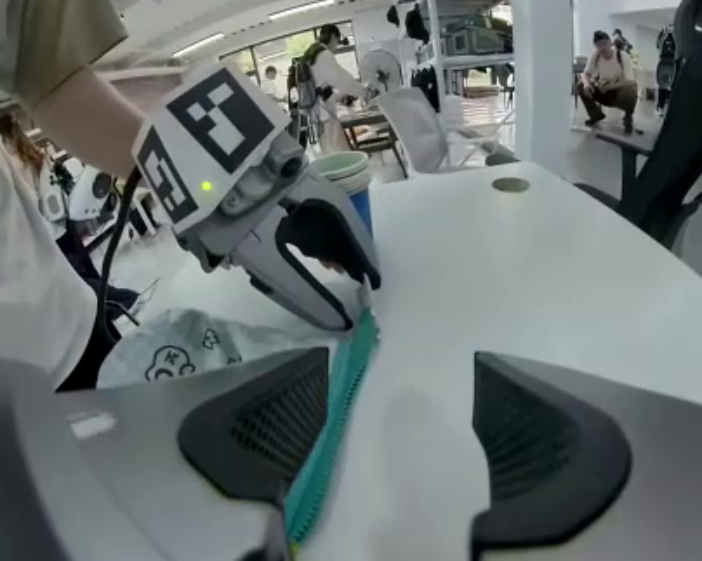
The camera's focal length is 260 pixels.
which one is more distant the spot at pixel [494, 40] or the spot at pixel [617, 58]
The spot at pixel [617, 58].
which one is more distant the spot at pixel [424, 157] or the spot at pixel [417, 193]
The spot at pixel [424, 157].
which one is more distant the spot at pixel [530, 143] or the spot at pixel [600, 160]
The spot at pixel [600, 160].
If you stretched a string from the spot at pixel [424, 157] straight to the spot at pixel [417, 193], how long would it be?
~78.8cm.
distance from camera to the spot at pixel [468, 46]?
~96.0cm.
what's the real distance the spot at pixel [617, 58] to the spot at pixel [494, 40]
~193.3cm.
